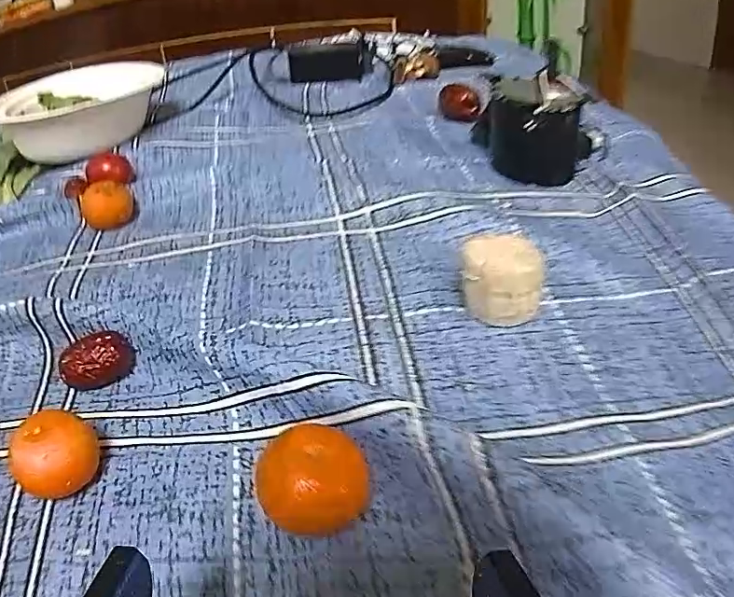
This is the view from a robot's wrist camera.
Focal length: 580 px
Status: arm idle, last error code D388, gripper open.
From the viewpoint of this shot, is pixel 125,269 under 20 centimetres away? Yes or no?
no
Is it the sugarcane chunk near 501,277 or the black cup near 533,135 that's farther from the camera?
the black cup
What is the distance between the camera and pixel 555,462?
17.9 centimetres
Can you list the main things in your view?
oranges, wrinkled dark red fruit, pale cylindrical chunk, black container, white bowl, black cable, blue cloth
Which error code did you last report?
The last error code I reported was D388.
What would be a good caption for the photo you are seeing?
Oranges, a pale cylindrical chunk and a black pot-like container sit on a blue checked cloth.
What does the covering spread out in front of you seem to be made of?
It seems to be made of woven fabric.
